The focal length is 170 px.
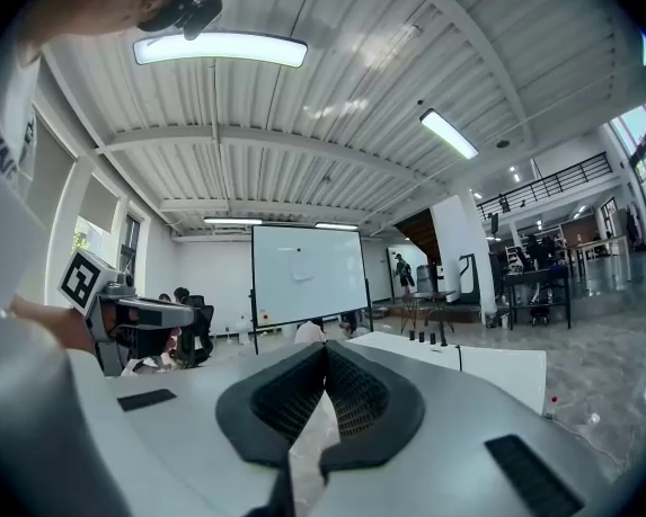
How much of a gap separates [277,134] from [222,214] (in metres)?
2.53

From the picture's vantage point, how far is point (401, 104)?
1.37 meters

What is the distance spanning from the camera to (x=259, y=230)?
1470mm

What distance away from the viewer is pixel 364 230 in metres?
5.14

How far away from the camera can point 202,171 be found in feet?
6.88

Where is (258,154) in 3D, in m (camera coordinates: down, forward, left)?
(-1.411, 2.043, 0.880)

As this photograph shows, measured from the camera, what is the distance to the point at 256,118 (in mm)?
1485

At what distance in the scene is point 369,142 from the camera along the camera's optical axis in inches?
78.30

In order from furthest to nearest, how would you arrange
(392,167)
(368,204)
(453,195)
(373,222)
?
(373,222) > (368,204) > (453,195) > (392,167)

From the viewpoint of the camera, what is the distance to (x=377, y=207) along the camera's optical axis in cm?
415.5

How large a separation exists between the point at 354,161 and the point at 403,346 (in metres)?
2.28

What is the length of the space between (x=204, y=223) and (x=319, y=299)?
154.00 inches

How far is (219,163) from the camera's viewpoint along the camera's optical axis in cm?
176.9

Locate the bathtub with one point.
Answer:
(500,366)

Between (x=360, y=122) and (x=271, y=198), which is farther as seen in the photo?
(x=271, y=198)

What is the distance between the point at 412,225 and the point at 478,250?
2322 mm

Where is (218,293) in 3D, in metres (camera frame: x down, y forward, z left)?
(0.886, 3.904, 2.646)
